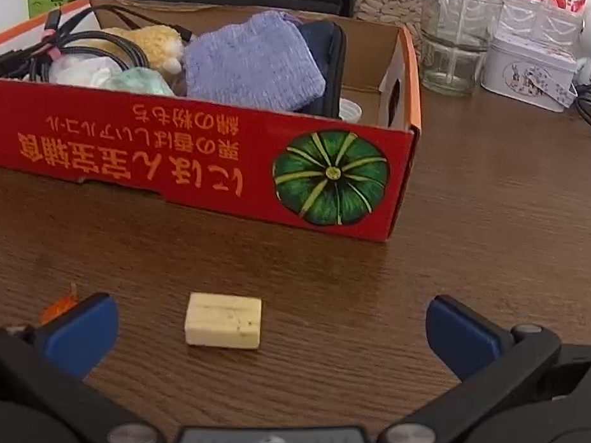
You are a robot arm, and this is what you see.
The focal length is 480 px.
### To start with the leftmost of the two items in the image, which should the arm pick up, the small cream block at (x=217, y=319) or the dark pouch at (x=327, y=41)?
the small cream block

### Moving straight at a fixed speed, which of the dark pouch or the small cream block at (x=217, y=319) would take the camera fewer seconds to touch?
the small cream block

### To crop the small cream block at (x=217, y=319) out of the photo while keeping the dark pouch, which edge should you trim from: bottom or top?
bottom

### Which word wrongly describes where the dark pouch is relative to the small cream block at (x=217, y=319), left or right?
left

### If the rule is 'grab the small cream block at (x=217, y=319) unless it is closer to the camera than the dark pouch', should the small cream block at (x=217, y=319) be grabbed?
no

